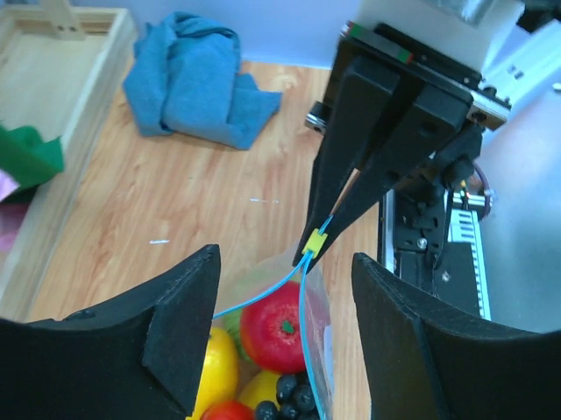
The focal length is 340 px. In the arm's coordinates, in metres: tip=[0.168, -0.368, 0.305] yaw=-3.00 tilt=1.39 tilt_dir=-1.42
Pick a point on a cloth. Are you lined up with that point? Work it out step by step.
Cloth: pixel (184, 87)
Going straight down, the gripper lands at: (291, 327)
Gap right in the picture ≈ -0.167 m
Gap up in the picture ≈ 0.353 m
Picture right, in the arm's axes = (cos(yaw), sin(yaw)) = (cos(-3.00), sin(-3.00)) = (-0.990, -0.141)
Picture up, in the arm's axes = (-sin(yaw), cos(yaw)) = (0.141, -0.990)
Move = gap right · picture right + gap up · picture up = -0.167 · (-0.990, -0.141) + 0.353 · (0.141, -0.990) = (0.215, -0.326) m
Target = tip + move = (0.168, -0.368) + (0.215, -0.326) = (0.383, -0.694) m
Distance to move = √(0.215² + (-0.326)²) = 0.391 m
Lined up (within 0.02 m)? 0.391 ≥ 0.02, so no
